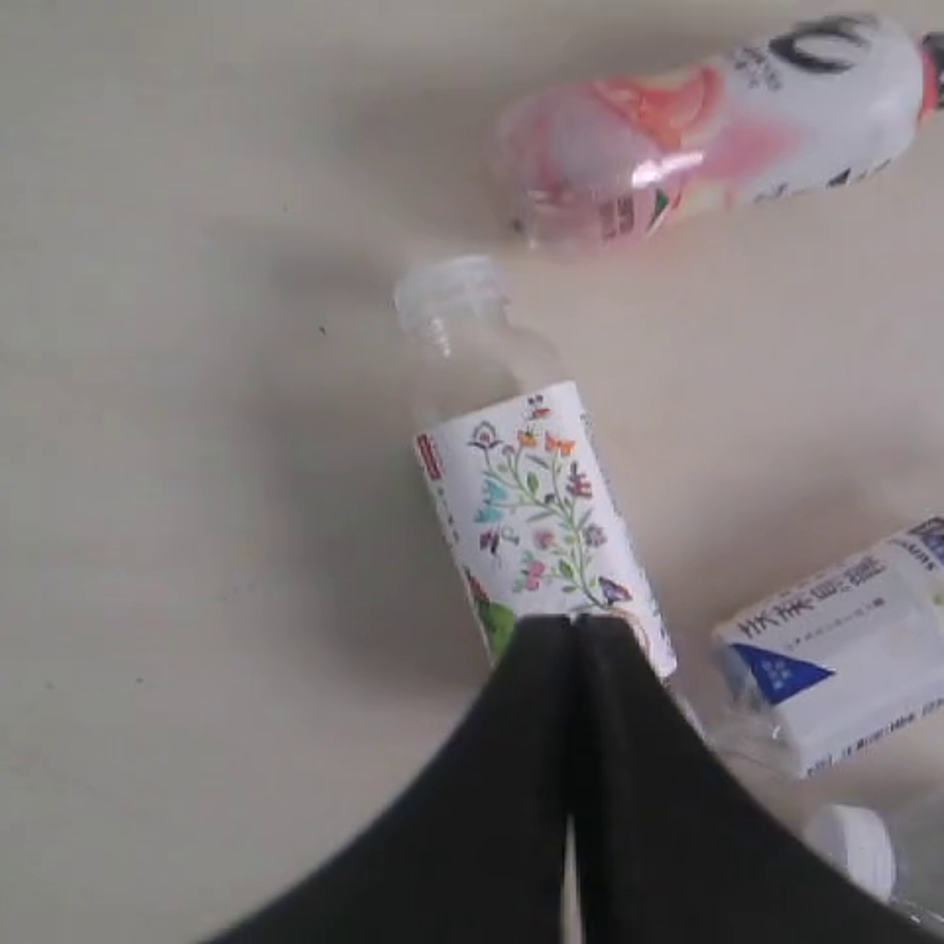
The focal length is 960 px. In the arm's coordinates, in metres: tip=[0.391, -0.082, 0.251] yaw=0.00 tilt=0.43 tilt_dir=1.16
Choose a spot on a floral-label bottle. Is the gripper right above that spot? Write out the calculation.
Floral-label bottle: pixel (526, 492)
Spot straight below the gripper: (463, 541)
Offset right in the picture ≈ 0.021 m
Offset up in the picture ≈ 0.018 m
Picture right, in the arm's axes = (cos(yaw), sin(yaw)) = (cos(0.00), sin(0.00)) = (1.000, 0.000)
Picture up, in the arm's axes = (-sin(yaw), cos(yaw)) = (0.000, 1.000)
Move = offset right × picture right + offset up × picture up = 0.021 × (1.000, 0.000) + 0.018 × (0.000, 1.000) = (0.021, 0.018) m
Goal = tip + move = (0.391, -0.082) + (0.021, 0.018) = (0.412, -0.064) m
Length of the move = √(0.021² + 0.018²) = 0.028 m
Lined up (within 0.02 m)? 0.028 ≥ 0.02, so no
